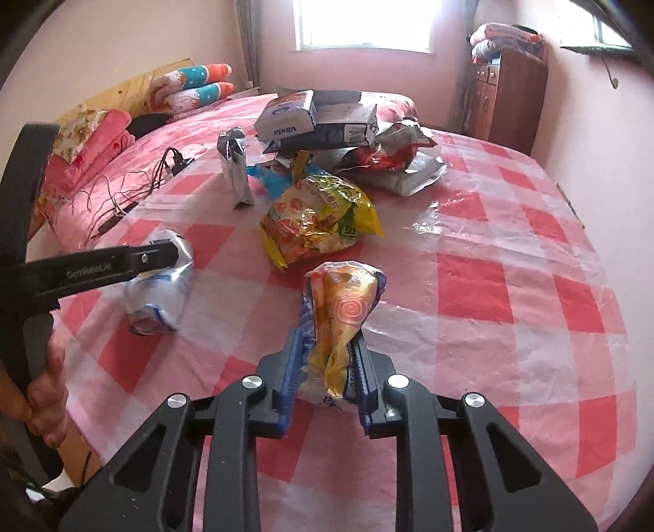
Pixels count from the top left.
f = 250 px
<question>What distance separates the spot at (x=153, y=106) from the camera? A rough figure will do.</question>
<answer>~138 cm</answer>
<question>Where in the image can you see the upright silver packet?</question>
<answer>(x=235, y=168)</answer>
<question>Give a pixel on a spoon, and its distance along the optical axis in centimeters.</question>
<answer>I can't tell, because I don't see any spoon.</answer>
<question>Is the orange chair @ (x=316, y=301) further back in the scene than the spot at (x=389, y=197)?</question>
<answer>I'd need a view that shows the orange chair, and this one doesn't.</answer>
